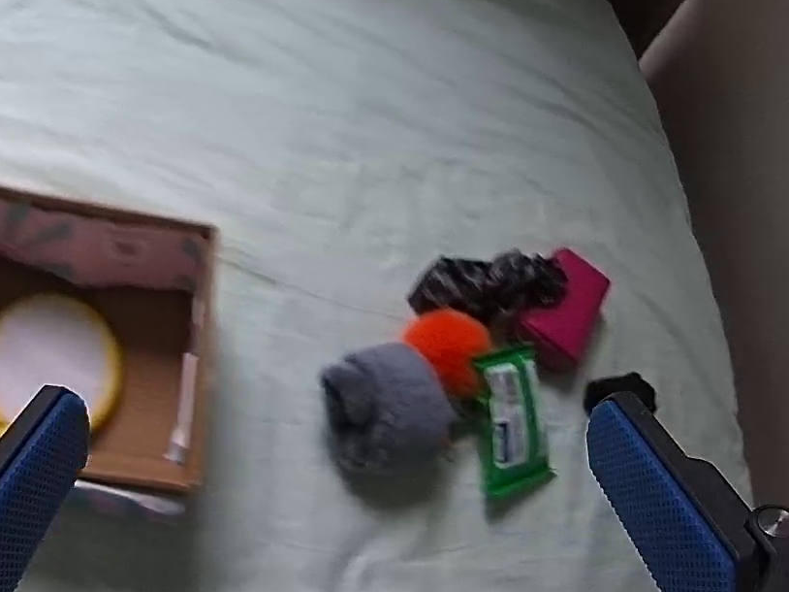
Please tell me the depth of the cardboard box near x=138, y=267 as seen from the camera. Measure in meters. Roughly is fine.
The depth of the cardboard box near x=138, y=267 is 0.41 m.
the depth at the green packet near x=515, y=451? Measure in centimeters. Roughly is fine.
The green packet near x=515, y=451 sits 42 cm from the camera.
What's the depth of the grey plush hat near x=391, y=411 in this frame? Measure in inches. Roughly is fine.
The grey plush hat near x=391, y=411 appears at a camera distance of 15 in.
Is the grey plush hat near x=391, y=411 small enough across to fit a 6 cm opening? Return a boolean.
False
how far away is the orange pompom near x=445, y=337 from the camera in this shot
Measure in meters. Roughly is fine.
The orange pompom near x=445, y=337 appears at a camera distance of 0.44 m.
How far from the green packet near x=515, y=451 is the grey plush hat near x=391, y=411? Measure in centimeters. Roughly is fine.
distance from the grey plush hat near x=391, y=411 to the green packet near x=515, y=451 is roughly 12 cm
